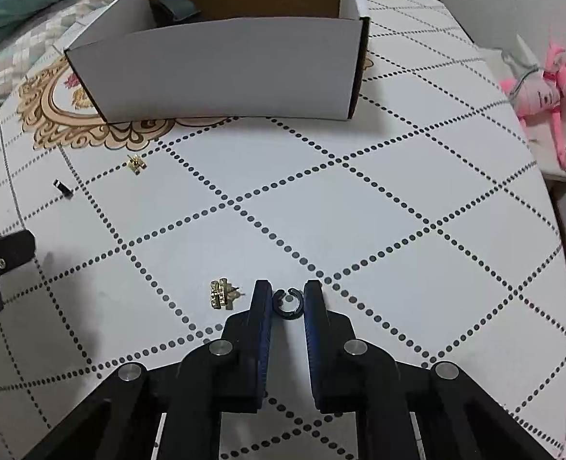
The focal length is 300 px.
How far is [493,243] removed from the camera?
13.7 centimetres

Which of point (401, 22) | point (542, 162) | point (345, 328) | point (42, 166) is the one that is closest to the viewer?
point (345, 328)

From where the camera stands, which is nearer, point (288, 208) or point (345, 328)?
point (345, 328)

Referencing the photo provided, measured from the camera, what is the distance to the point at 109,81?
15.1cm

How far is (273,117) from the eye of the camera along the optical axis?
0.179m

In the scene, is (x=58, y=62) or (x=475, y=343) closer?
(x=475, y=343)

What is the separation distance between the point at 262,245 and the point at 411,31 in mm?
261

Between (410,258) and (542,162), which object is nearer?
(410,258)

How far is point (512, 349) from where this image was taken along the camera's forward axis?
0.368ft

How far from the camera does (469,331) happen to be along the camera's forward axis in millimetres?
120

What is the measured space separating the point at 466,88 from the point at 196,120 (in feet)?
0.700

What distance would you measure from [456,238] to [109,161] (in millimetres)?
218

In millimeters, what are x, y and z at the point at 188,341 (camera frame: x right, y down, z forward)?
(-43, 51, 126)

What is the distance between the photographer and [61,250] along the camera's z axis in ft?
0.482

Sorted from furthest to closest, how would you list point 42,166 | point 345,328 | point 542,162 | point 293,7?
point 542,162, point 293,7, point 42,166, point 345,328

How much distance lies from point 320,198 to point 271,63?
77mm

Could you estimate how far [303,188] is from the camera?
0.513 feet

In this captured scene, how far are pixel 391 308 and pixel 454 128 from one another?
0.433ft

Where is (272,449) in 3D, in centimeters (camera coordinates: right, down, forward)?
(-0.5, 9.6, 10.4)

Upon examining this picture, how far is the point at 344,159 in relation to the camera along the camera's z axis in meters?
0.163

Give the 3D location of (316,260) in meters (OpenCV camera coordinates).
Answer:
(0.016, 0.014, 0.140)

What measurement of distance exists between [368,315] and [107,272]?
0.442ft

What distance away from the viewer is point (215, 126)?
0.586ft
